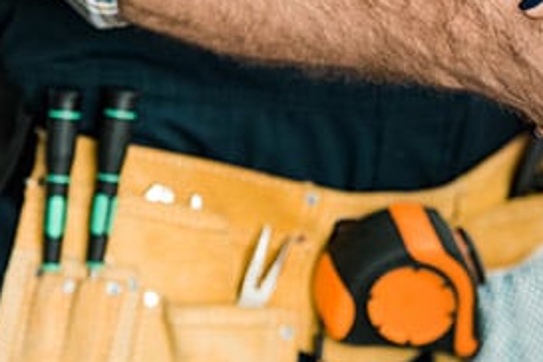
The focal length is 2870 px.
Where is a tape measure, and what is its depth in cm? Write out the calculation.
Pixel: (400, 283)
Edge pixels: (317, 263), (476, 301)
Span in the image = sqrt((476 - 317)^2 + (301 - 263)^2) = 163 px
Real span: about 8.0 cm
Depth = focal length * real span / span in the image = 2870 * 8.0 / 163 = 140.9 cm
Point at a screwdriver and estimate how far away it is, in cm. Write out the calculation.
Pixel: (110, 170)
Edge pixels: (94, 273), (120, 88)
Span in the image = sqrt((120 - 94)^2 + (273 - 88)^2) = 187 px
Real span: about 9.0 cm
Depth = focal length * real span / span in the image = 2870 * 9.0 / 187 = 138.1 cm
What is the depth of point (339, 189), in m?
1.436
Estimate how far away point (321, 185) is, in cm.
143.0
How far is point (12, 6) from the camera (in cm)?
143.3
